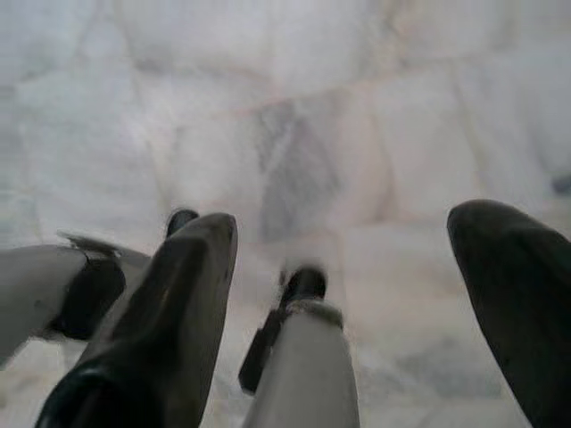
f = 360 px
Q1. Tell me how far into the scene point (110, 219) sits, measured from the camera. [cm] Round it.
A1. 64 centimetres

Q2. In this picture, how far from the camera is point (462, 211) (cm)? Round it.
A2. 10 centimetres

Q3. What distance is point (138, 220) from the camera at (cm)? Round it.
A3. 64 centimetres

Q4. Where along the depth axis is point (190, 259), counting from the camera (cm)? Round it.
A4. 7 centimetres

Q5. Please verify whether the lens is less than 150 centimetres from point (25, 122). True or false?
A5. True

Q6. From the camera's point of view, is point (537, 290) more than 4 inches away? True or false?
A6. False

